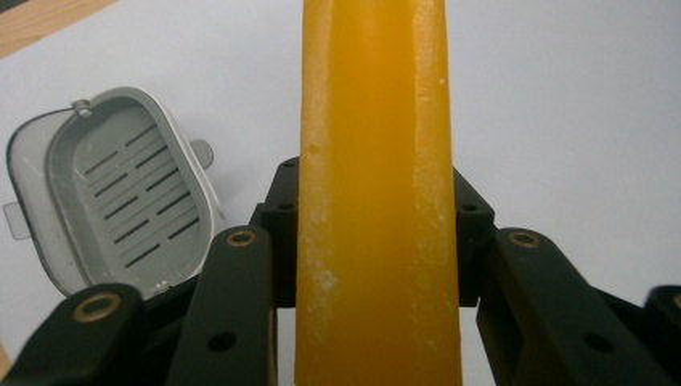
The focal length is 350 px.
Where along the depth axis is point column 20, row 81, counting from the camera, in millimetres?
254 mm

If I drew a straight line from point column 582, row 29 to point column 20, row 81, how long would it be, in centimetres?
44.5 cm

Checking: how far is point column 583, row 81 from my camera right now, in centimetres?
28.0 cm

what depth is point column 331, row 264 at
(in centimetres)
7.2 cm

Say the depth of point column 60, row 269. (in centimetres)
17.3 cm

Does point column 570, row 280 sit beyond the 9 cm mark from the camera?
no

